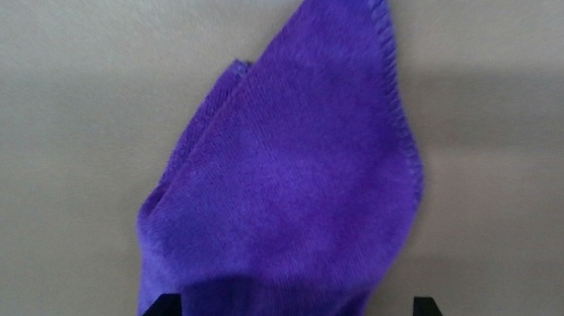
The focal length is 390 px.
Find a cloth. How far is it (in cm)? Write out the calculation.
Location: (294, 212)
Edge pixels: (163, 172), (421, 172)
Span in pixels = 421 - 163 = 258 px
Physical span ~ 10.2 cm
Distance from the camera = focal length * physical span / span in pixels = 390 * 10.2 / 258 = 15.4 cm
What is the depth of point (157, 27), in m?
0.148
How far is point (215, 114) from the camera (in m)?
0.145
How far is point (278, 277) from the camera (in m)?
0.155
